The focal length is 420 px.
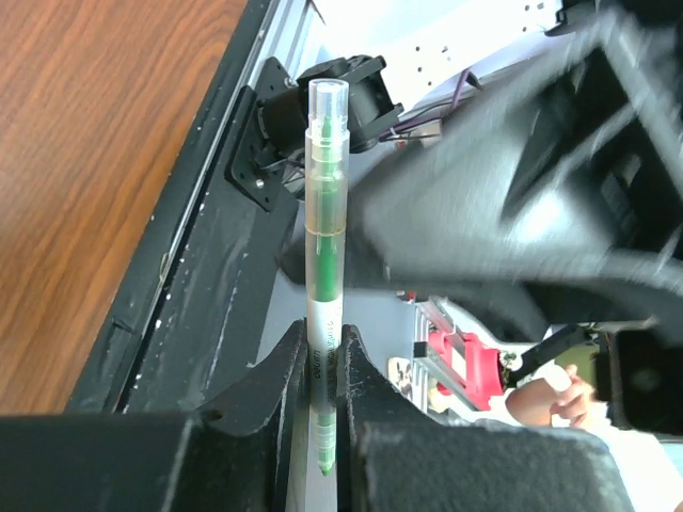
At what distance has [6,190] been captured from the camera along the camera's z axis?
24.5cm

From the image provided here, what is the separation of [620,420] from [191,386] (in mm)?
290

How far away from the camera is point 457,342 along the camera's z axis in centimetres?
95.3

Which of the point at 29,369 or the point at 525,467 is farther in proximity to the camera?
the point at 29,369

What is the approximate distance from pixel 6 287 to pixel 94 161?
0.347 feet

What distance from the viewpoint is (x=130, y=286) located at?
0.30 m

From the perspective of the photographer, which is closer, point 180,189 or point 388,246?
point 388,246

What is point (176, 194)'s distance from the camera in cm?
35.7

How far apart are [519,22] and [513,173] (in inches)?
15.26

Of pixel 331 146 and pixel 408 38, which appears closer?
pixel 331 146

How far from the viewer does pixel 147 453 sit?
0.03 m

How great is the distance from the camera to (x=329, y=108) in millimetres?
87

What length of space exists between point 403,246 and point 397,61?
0.36m

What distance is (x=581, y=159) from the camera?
11.5 centimetres

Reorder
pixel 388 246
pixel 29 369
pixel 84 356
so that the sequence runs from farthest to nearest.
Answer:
pixel 84 356
pixel 29 369
pixel 388 246

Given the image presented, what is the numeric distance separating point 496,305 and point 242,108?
1.247 ft

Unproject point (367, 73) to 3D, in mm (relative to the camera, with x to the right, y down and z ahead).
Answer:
(18, -171, 381)

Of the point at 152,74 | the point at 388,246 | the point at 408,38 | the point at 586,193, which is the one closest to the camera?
the point at 388,246

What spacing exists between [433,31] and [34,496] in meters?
0.44

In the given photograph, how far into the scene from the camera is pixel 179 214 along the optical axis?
0.36 meters

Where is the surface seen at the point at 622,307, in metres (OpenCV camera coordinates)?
(0.089, 0.016, 0.133)

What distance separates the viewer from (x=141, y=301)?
1.020ft

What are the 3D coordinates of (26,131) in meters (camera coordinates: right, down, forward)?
(-0.203, -0.081, 0.259)
